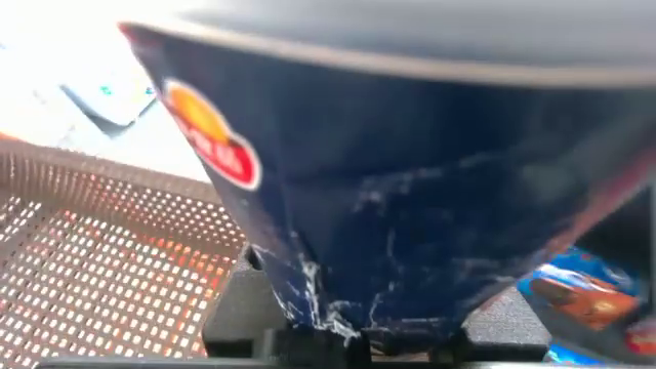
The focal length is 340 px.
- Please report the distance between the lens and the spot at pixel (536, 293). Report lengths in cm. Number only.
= 55.2
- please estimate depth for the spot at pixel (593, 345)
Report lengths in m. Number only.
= 0.517
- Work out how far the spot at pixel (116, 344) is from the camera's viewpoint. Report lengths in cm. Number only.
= 30.1
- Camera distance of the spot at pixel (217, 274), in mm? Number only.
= 328
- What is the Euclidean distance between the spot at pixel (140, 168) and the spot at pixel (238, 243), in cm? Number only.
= 11.4
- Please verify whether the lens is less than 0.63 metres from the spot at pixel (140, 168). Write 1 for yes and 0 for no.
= 1
